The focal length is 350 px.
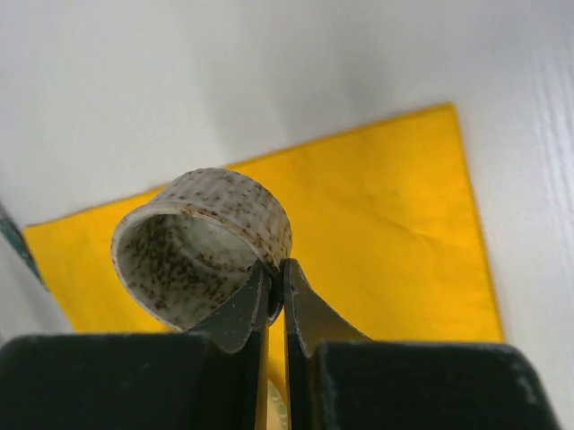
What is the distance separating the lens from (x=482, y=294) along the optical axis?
22.8 cm

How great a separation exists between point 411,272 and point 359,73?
5.39 inches

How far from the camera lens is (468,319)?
0.782 feet

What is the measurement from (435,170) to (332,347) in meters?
0.204

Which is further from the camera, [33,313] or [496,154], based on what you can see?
[33,313]

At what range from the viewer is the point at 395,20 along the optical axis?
194 mm

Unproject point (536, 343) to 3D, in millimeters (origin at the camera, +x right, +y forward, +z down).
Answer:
(162, 225, 81)

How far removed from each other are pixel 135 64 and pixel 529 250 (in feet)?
1.035

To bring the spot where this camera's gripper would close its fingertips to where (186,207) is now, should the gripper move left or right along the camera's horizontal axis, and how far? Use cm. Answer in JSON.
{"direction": "left", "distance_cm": 3.2}

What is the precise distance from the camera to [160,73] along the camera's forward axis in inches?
10.97

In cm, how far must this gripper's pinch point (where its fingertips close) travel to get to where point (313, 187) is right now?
11.5

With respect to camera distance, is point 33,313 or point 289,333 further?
point 33,313

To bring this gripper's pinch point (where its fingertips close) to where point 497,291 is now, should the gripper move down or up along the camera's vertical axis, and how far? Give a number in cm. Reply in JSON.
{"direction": "down", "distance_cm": 2.7}

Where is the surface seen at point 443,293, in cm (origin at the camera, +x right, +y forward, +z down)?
(10.7, 24.0, 5.2)

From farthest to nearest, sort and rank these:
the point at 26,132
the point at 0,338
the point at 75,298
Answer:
the point at 0,338, the point at 75,298, the point at 26,132

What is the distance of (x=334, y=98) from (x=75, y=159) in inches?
11.45

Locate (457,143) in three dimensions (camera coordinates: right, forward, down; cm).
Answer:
(9.9, 20.2, -4.3)

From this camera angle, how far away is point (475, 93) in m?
0.190

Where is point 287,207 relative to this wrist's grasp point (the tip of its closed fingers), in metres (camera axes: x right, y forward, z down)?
(0.004, 0.121, -0.028)

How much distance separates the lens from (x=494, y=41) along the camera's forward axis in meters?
0.179

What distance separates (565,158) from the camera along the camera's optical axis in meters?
0.183

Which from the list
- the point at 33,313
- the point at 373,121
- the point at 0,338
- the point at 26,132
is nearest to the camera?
the point at 373,121

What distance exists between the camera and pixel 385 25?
0.198 metres

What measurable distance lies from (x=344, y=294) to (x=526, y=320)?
0.121 meters

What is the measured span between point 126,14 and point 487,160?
0.281 m

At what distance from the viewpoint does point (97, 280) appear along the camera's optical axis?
0.436 m

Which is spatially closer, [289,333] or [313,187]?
[289,333]
